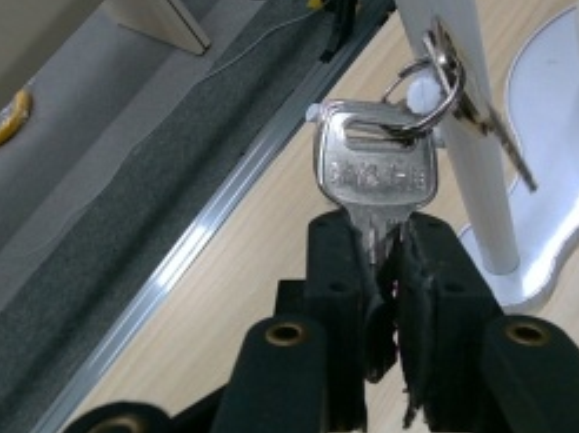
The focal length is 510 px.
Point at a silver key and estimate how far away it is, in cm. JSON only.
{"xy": [377, 168], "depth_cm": 11.7}
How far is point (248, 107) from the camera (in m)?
1.58
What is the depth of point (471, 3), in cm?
13.3
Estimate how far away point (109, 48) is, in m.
2.02
